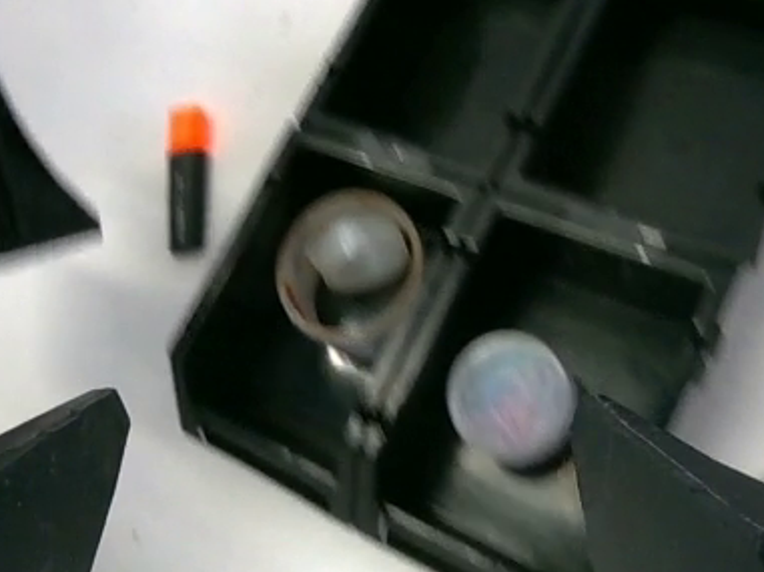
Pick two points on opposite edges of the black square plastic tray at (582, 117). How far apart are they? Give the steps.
Real span ≈ 23.3 cm
Edges: (300, 120), (716, 319)
Span in pixels = √((716 − 300)² + (319 − 120)²) = 461 px
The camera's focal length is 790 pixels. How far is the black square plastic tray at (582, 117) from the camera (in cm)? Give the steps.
Depth = focal length × real span ÷ span in pixels = 790 × 23.3 ÷ 461 = 39.9 cm
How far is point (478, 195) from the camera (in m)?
0.379
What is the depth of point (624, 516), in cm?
11.7
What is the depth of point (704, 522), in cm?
8.9
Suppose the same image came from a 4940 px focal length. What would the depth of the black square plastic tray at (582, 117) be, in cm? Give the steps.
Depth = focal length × real span ÷ span in pixels = 4940 × 23.3 ÷ 461 = 249.7 cm
